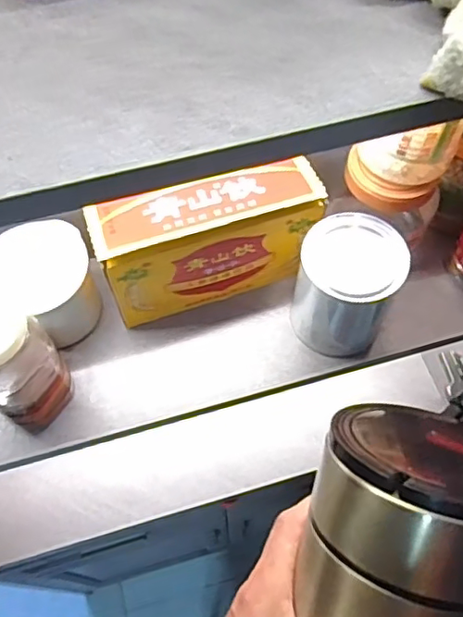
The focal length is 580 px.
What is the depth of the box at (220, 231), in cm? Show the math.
Edge pixels: (97, 259), (328, 195)
Physical size ≈ 26.1 cm
Size in the image = √((328 − 97)² + (259 − 195)²) = 240 px
Distance = focal length × physical size ÷ size in the image = 580 × 26.1 ÷ 240 = 63.1 cm
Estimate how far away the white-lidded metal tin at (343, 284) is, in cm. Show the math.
Edge pixels: (348, 211), (348, 358)
Physical size ≈ 15.3 cm
Size in the image = 358 − 211 = 147 px
Distance = focal length × physical size ÷ size in the image = 580 × 15.3 ÷ 147 = 60.4 cm
